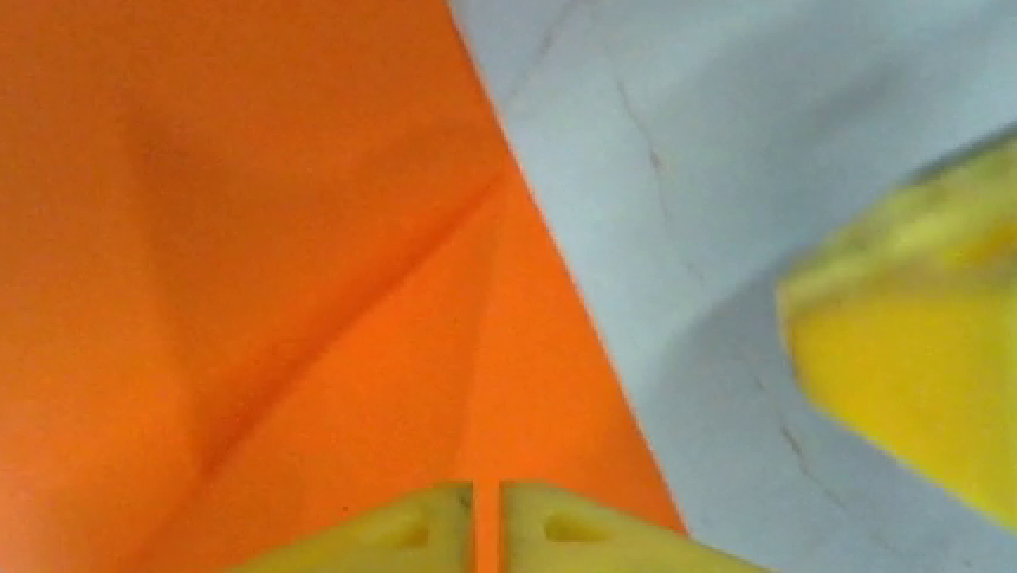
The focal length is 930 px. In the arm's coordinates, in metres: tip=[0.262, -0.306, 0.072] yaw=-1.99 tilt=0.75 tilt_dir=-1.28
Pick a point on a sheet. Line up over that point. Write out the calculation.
Sheet: at (140, 91)
Where the gripper would land: (271, 422)
Gap right in the image ≈ -0.018 m
Gap up in the image ≈ 0.049 m
Image right, in the arm's axes = (cos(yaw), sin(yaw)) = (cos(-1.99), sin(-1.99)) = (-0.407, -0.913)
Image up, in the arm's axes = (-sin(yaw), cos(yaw)) = (0.913, -0.407)
Move = gap right * image right + gap up * image up = -0.018 * (-0.407, -0.913) + 0.049 * (0.913, -0.407) = (0.052, -0.004) m
Goal = tip + move = (0.262, -0.306) + (0.052, -0.004) = (0.314, -0.310) m
Distance to move = sqrt(0.052^2 + (-0.004)^2) = 0.052 m
Lined up to begin with (within 0.02 m)? 0.052 >= 0.02, so no
